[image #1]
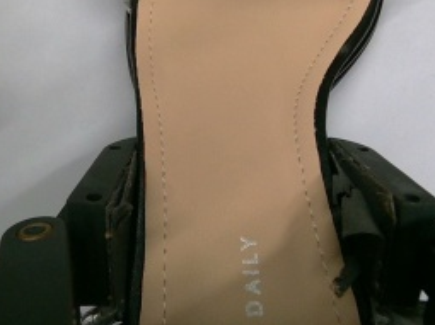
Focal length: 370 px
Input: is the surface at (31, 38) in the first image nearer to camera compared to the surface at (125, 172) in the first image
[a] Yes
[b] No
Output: b
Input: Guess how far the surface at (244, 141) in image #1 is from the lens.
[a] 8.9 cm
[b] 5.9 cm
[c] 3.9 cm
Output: a
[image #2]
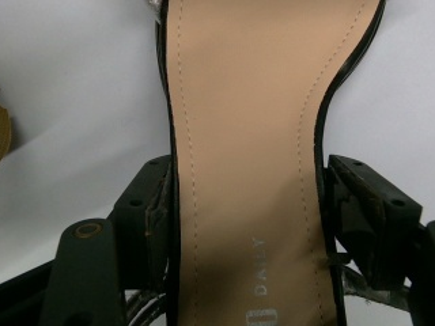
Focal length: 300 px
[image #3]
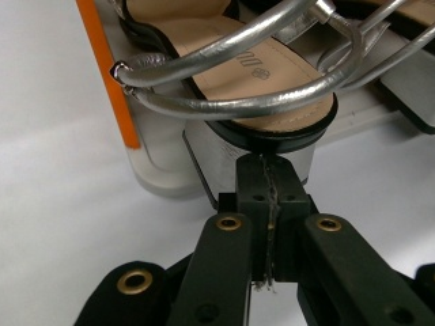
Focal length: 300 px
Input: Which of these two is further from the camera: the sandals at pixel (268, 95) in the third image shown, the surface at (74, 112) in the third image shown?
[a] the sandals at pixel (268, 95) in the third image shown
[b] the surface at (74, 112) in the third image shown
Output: b
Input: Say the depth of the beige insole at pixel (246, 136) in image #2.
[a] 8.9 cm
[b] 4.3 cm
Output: a
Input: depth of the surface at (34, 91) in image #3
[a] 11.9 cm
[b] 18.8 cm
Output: b
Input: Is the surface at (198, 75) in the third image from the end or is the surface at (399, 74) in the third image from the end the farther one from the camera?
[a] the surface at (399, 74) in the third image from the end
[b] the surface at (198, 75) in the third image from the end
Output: a
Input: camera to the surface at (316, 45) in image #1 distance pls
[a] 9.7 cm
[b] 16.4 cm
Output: a
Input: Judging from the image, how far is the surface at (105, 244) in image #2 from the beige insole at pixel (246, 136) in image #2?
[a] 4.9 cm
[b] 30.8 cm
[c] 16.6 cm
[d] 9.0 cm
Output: a
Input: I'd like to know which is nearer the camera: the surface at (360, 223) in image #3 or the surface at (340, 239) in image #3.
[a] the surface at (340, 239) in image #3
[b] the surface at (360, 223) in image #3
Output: a
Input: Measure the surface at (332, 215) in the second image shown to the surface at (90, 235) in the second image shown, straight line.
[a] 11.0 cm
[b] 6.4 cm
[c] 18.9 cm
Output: b
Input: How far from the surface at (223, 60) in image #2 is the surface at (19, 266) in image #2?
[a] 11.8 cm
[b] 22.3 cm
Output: a
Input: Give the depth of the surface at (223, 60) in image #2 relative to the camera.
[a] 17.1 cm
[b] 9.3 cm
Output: b
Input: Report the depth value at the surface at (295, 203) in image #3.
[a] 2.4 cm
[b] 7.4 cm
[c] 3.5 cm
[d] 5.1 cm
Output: b
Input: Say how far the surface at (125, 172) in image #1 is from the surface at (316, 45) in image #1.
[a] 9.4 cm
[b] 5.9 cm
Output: b
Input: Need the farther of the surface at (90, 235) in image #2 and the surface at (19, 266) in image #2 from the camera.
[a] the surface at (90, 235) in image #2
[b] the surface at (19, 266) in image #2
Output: b
